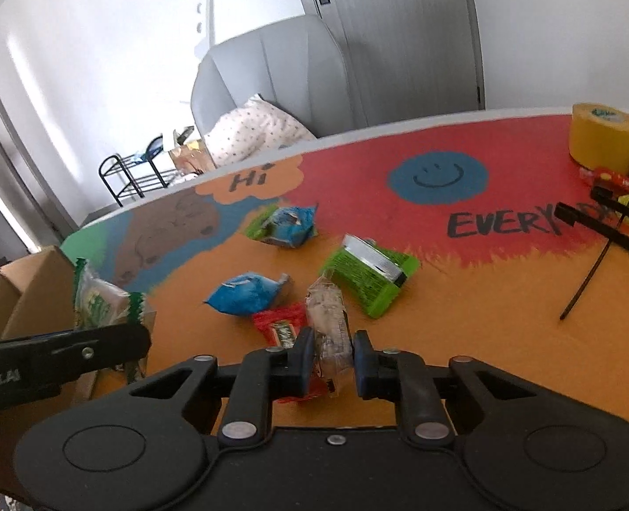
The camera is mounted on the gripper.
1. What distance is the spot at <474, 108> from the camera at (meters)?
1.64 metres
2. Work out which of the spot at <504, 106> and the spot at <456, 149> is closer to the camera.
the spot at <456, 149>
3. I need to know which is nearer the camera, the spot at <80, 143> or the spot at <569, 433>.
the spot at <569, 433>
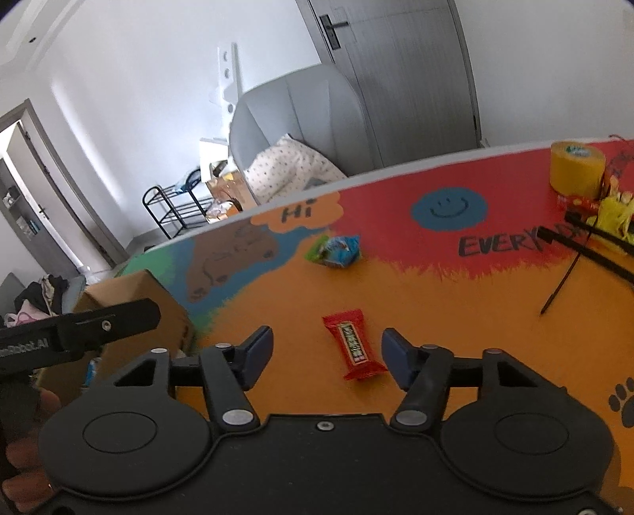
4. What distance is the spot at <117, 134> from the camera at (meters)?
1.84 metres
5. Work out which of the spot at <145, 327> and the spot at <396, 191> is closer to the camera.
the spot at <145, 327>
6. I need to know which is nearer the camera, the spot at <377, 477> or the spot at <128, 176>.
the spot at <377, 477>
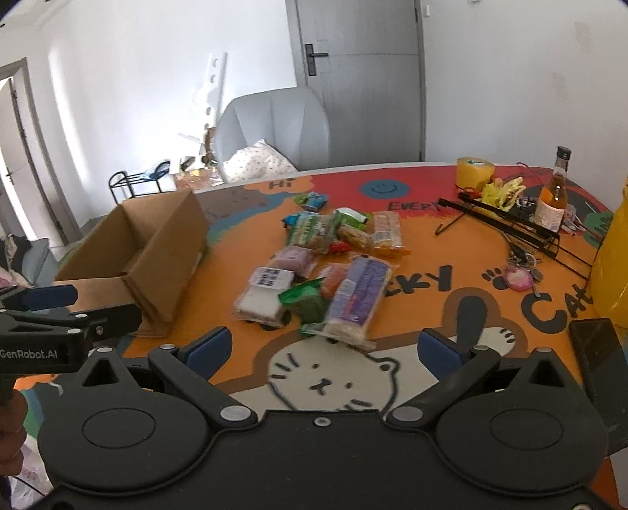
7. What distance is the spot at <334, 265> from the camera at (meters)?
0.36 metres
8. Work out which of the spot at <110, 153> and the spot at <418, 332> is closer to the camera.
the spot at <418, 332>
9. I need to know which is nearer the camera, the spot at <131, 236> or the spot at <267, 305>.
the spot at <267, 305>
